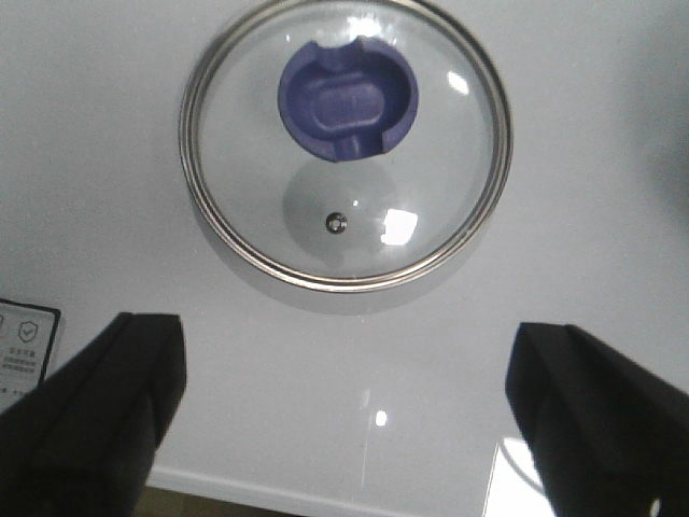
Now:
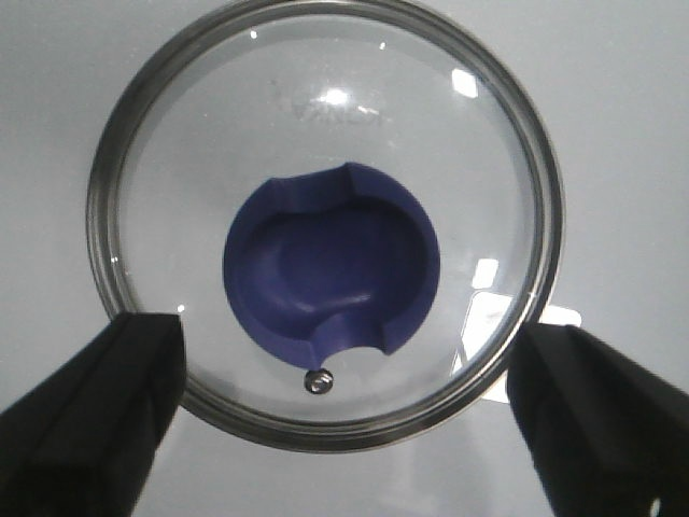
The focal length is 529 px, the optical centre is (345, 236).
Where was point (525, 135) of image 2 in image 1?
[482, 71]
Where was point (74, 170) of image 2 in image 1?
[177, 92]
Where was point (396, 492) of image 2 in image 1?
[398, 348]
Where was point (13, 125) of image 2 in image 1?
[141, 63]
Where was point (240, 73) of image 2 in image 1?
[292, 32]
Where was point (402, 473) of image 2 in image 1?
[402, 330]
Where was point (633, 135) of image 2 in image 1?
[558, 74]
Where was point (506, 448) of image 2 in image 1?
[486, 311]
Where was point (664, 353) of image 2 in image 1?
[605, 234]
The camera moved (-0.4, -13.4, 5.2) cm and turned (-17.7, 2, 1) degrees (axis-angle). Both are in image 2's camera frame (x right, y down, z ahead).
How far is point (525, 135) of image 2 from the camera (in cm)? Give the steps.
Same point in image 1: (482, 71)
Lens distortion: small
Without the rotation = (482, 71) rotated by (17.7, -2, -1) degrees = (478, -135)
Disparity in y = -135 − 135 = -270 px
Pixels from centre = -135 − 236 = -371 px
Depth = (focal length × move down − pixels from centre × move ahead) / disparity = (529 × (-13.4) − (-371) × 5.2) / (-270) = (-7088.6 − (-1929.2)) / (-270) = -5159.4 / (-270) = 19.1 cm
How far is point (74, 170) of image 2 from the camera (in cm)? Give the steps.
Same point in image 1: (177, 92)
Lens distortion: small
Without the rotation = (177, 92) rotated by (17.7, -2, -1) degrees = (125, -106)
Disparity in y = -106 − 170 = -276 px
Pixels from centre = -106 − 236 = -342 px
Depth = (focal length × move down − pixels from centre × move ahead) / disparity = (529 × (-13.4) − (-342) × 5.2) / (-276) = (-7088.6 − (-1778.4)) / (-276) = -5310.2 / (-276) = 19.2 cm
